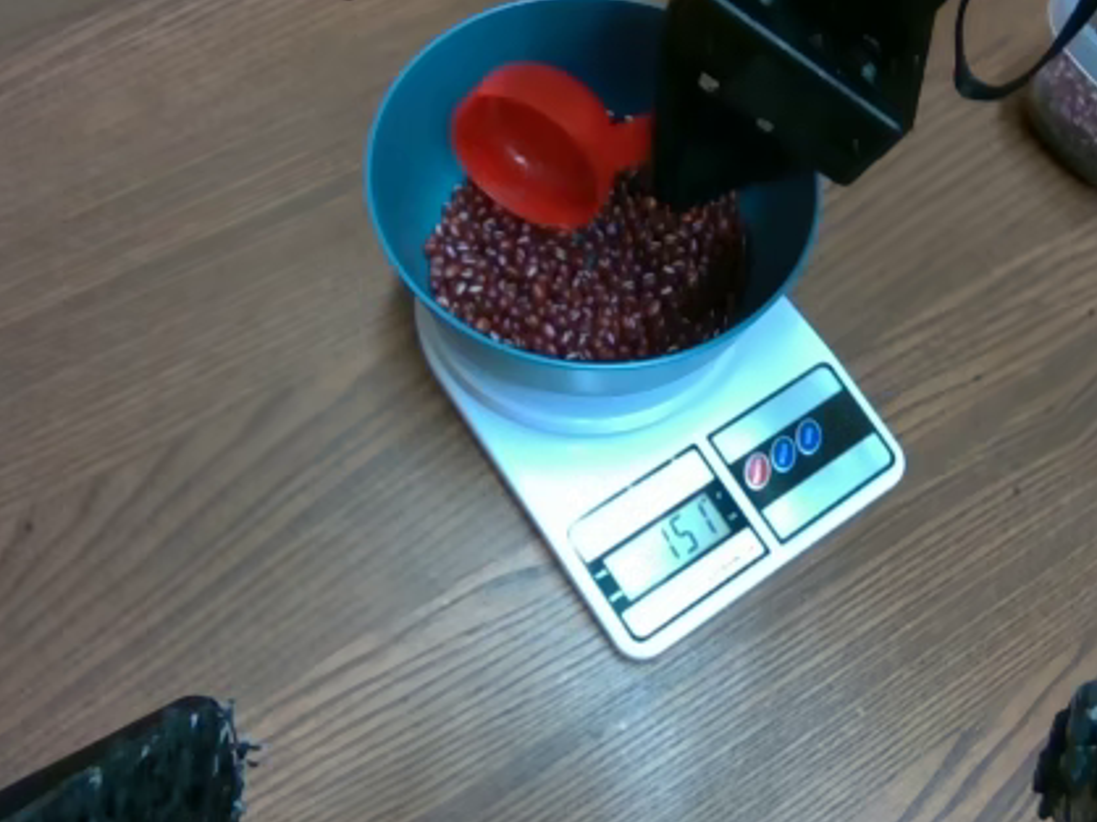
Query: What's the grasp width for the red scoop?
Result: Around 0.063 m
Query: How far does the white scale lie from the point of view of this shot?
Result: Around 0.356 m
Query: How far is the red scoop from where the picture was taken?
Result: Around 0.319 m
